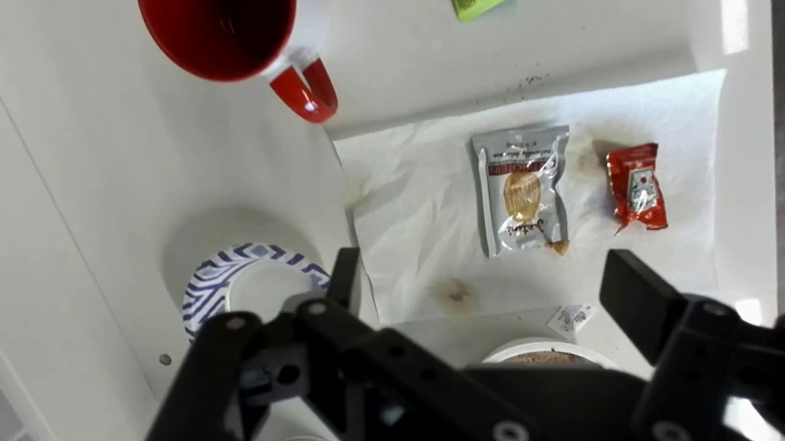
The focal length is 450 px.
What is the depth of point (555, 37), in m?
0.32
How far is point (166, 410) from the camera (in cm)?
8.3
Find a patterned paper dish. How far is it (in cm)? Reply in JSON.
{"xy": [249, 277], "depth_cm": 41.4}
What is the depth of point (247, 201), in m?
0.39
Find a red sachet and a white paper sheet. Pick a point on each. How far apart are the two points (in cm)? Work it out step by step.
Red sachet: at (636, 190), depth ≈ 33.5 cm
White paper sheet: at (407, 163), depth ≈ 36.3 cm
Gap across the image ≈ 17.1 cm
Depth gap = 36.3 − 33.5 = 2.8 cm
Straight-line distance = √(gap across the image² + depth gap²) = √(17.1² + 2.8²) = 17.3 cm
